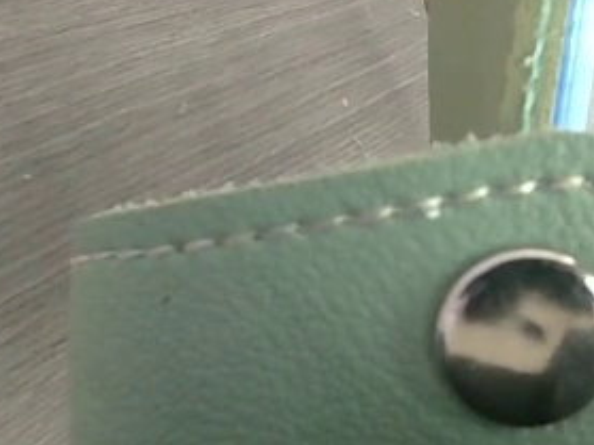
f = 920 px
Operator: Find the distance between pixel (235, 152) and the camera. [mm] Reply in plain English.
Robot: Around 371 millimetres.
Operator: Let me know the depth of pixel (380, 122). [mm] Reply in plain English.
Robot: That's 442 millimetres.
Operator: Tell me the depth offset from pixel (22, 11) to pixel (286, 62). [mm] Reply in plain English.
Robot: 81 millimetres more distance.
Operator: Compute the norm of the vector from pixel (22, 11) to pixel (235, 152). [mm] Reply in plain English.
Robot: Straight line: 89 millimetres.
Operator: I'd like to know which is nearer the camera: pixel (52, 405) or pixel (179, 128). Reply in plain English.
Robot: pixel (52, 405)
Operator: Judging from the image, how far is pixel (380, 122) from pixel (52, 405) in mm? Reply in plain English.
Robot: About 215 millimetres apart.
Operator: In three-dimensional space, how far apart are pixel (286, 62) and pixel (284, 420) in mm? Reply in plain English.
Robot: Somewhere around 369 millimetres.
